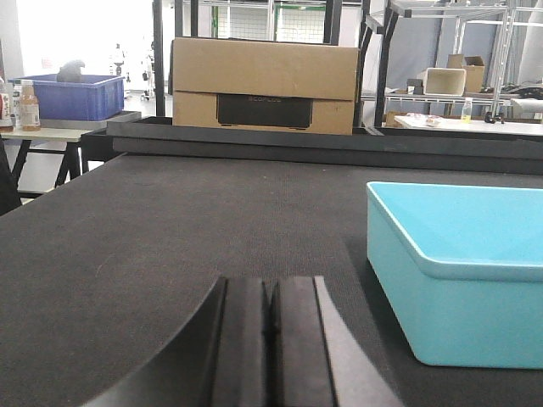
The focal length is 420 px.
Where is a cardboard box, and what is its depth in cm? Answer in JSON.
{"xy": [265, 84], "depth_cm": 107.4}
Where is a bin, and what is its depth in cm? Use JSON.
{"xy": [463, 263], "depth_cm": 32.0}
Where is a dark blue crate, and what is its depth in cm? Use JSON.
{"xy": [75, 95], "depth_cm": 177.6}
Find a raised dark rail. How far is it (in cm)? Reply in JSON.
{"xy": [340, 140], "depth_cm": 105.7}
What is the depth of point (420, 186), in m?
0.539
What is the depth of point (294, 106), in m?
1.085
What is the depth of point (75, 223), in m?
0.633
